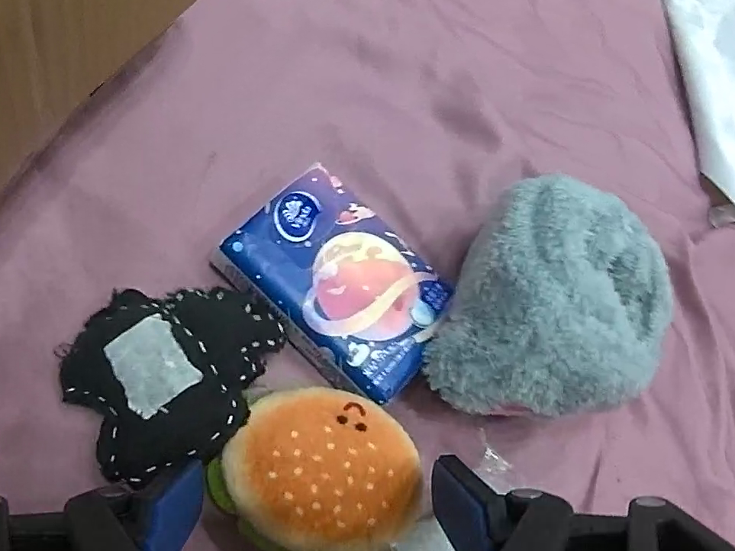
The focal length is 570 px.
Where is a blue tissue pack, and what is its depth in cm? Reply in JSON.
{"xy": [362, 305], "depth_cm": 17.0}
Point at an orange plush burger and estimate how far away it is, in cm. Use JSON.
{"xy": [319, 477], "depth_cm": 13.9}
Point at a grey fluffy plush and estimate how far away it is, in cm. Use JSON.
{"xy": [556, 322], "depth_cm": 14.8}
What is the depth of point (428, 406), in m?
0.185
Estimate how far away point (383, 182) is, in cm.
20.6
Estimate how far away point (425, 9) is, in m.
0.234
